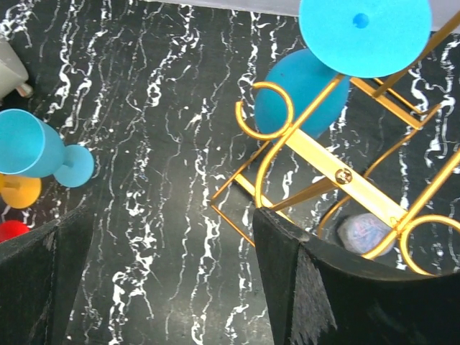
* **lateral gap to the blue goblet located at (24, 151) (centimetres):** left 21.9
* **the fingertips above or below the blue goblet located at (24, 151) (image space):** below
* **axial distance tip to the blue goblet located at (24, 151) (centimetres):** 22.8
